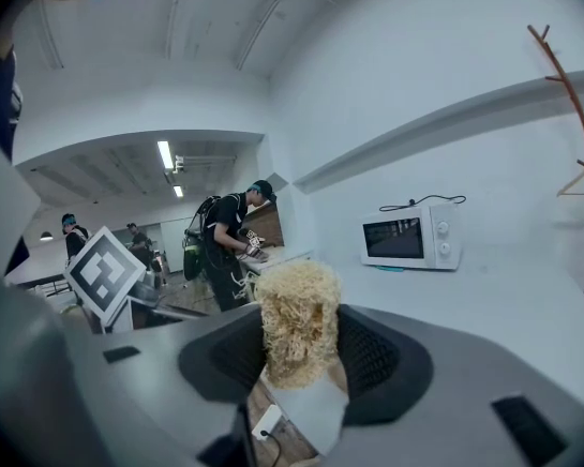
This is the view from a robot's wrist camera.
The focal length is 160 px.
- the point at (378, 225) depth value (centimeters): 65.9
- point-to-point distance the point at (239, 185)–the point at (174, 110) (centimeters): 230.6
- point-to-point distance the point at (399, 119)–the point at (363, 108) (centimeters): 28.7
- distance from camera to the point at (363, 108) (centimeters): 88.1
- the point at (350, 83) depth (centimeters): 88.7
